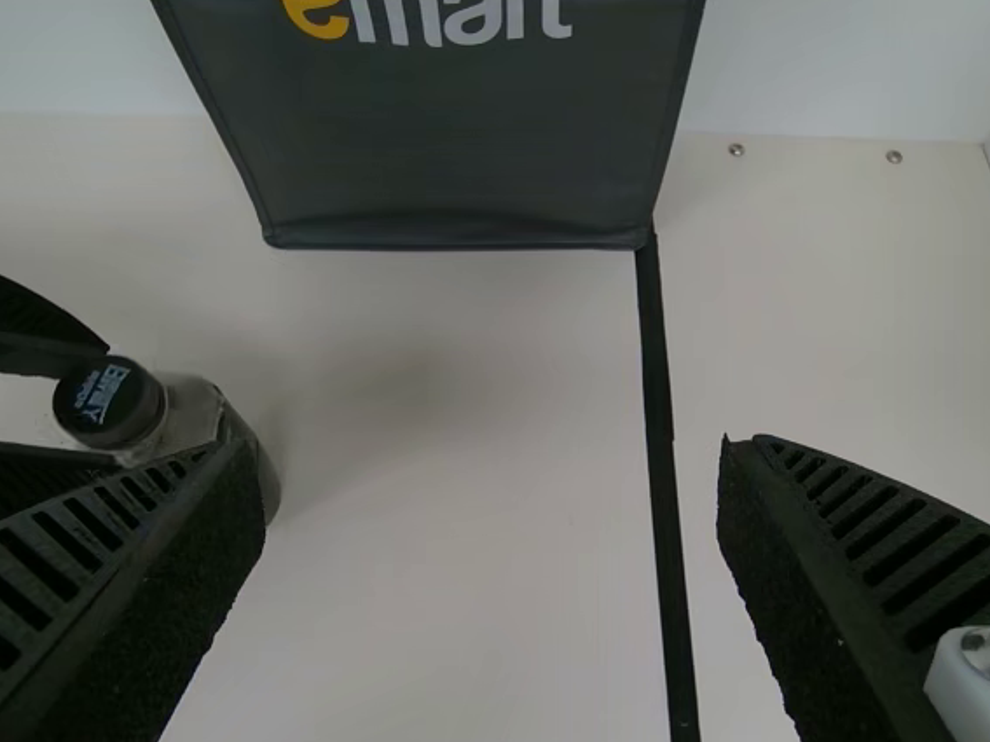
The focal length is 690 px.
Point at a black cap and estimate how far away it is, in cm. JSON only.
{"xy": [109, 404], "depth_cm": 29.1}
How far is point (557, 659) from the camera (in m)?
0.409
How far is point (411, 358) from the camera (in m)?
0.491
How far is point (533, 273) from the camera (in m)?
0.527
